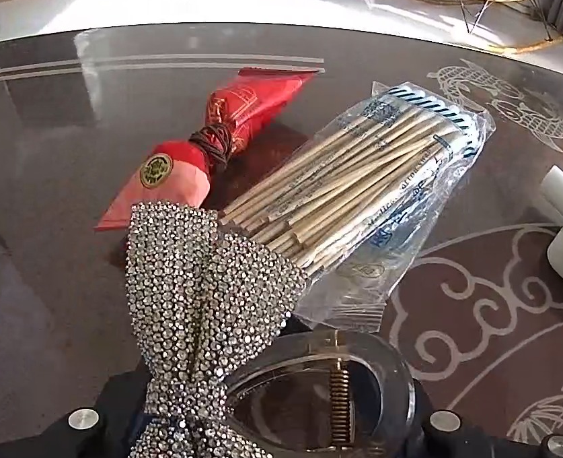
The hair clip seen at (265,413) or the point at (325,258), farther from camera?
point at (325,258)
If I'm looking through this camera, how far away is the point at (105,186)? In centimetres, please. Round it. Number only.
18
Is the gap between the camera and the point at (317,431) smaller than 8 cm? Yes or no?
no
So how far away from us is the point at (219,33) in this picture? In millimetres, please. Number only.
283
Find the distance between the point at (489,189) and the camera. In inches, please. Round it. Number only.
7
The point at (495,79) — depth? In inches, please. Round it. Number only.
11
